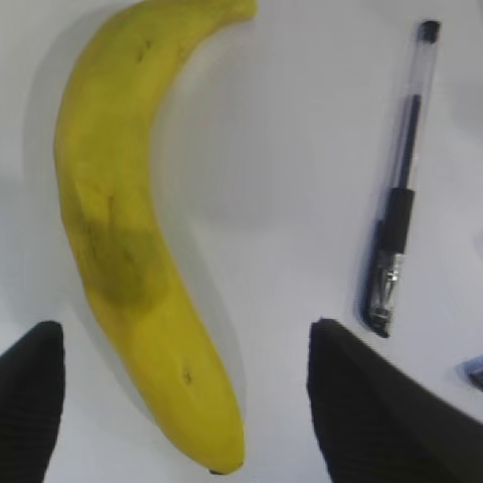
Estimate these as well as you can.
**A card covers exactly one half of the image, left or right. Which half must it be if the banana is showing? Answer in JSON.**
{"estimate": "right"}

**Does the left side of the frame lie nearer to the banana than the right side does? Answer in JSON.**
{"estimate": "yes"}

